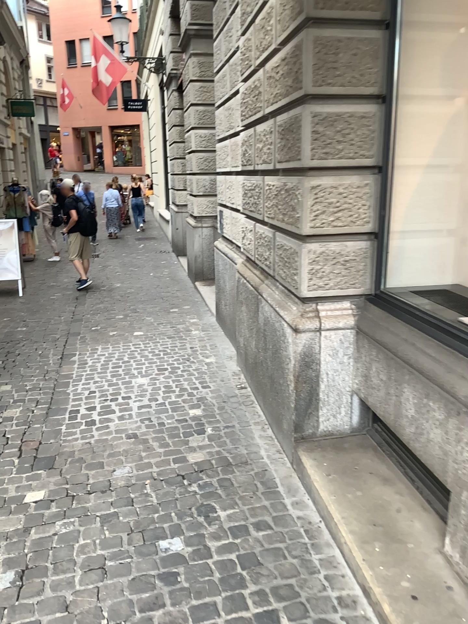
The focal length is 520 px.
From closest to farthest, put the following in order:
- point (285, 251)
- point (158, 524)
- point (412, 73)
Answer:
1. point (158, 524)
2. point (412, 73)
3. point (285, 251)

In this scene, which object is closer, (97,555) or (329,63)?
(97,555)

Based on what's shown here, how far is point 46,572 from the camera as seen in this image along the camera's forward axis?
2035mm

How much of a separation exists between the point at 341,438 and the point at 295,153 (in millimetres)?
1520

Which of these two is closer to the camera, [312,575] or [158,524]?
[312,575]

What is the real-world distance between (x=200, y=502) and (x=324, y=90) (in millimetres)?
2044

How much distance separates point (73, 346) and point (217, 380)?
1.59 meters

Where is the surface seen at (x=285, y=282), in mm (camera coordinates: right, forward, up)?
(296, 2939, 127)

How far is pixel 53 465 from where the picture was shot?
9.55 feet

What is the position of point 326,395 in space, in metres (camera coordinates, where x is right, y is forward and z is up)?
(0.49, 2.69, -0.47)

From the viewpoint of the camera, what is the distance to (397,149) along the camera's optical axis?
2580 mm

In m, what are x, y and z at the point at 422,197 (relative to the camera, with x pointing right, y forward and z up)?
(0.98, 2.69, 0.56)

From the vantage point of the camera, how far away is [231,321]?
452cm

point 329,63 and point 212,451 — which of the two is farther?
point 212,451

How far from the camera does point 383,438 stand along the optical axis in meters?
2.59

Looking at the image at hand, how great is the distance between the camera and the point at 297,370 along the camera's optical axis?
109 inches

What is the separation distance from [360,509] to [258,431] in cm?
113

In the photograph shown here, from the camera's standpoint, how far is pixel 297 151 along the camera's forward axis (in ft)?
8.73

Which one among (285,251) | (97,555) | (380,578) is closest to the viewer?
(380,578)

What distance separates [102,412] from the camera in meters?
3.58

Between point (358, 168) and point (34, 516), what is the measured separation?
2235 millimetres

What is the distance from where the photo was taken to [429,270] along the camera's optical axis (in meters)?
2.78

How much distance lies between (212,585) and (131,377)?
2357 millimetres
